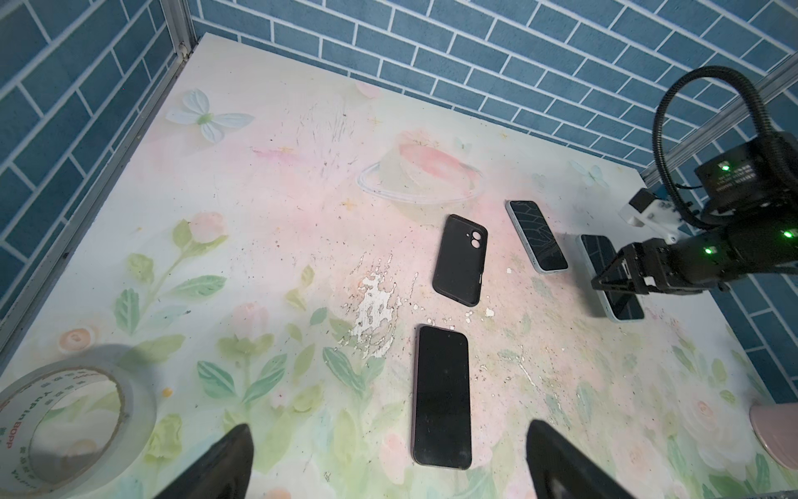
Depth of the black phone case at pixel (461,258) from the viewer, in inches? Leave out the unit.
17.6
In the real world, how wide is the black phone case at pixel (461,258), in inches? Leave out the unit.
3.1
